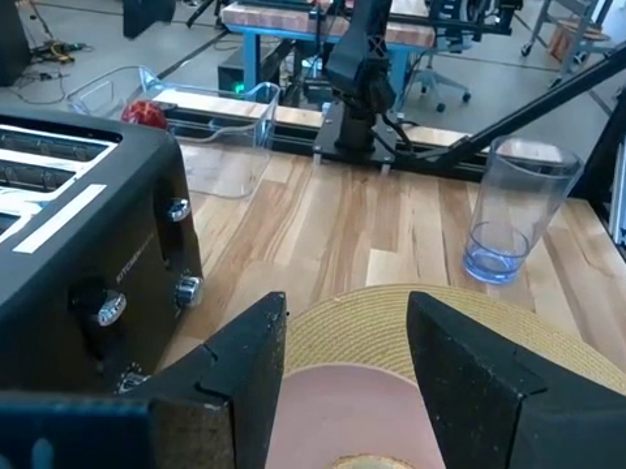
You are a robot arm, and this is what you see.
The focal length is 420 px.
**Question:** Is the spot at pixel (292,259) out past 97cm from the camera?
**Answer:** No

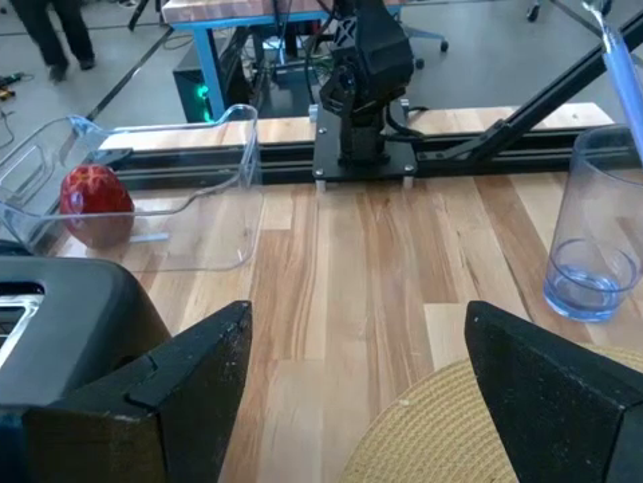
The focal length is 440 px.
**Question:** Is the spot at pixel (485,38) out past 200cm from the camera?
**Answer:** Yes

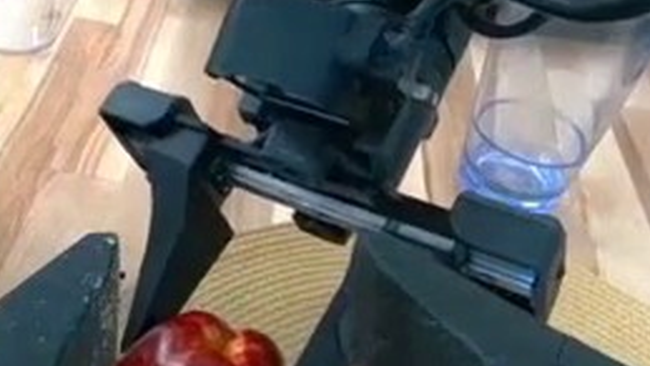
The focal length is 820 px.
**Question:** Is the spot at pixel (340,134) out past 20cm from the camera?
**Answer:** Yes

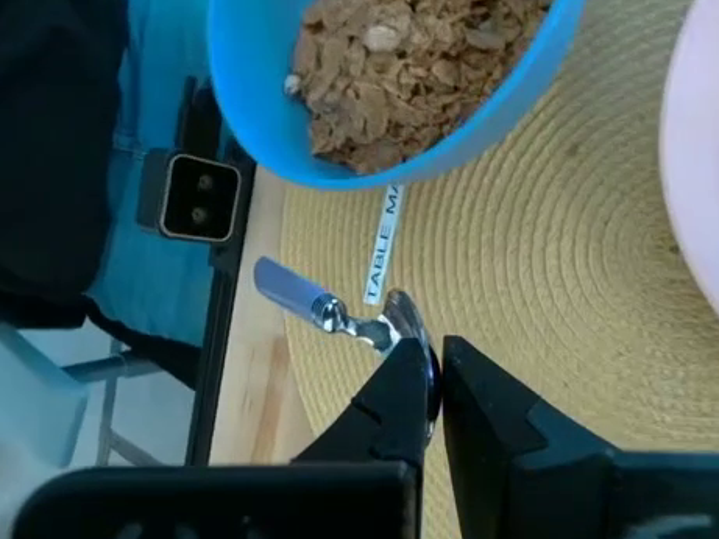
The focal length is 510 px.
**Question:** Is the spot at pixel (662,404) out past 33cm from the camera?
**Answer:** No

